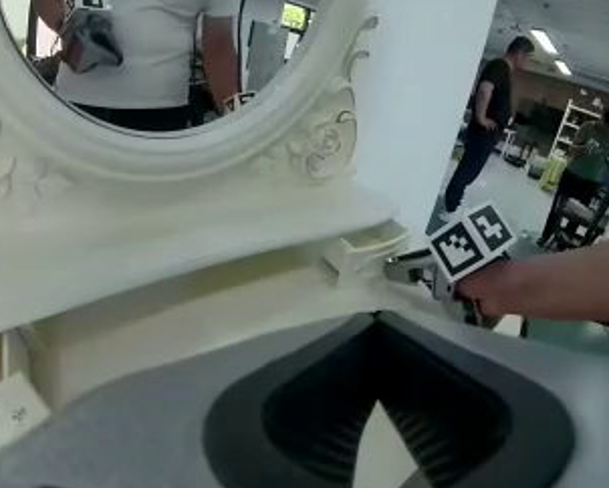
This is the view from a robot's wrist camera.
What distance separates the spot at (585,214) from the camera? A rough figure will do. -> 229 cm
Camera-wise, the spot at (547,247) or the spot at (353,59), which is closer? -> the spot at (353,59)
I'd like the distance from the camera to the spot at (206,212). A rough figure will do. -> 44 cm
Judging by depth only, is the spot at (420,295) nearer to the viewer than the spot at (549,238)? (Y/N) -> Y
How far away from the viewer does the spot at (567,228) sit? A rough figure will do. -> 256 cm
I want to know how far the spot at (353,59) is from the spot at (420,295). A rough figure will do. -> 42 cm
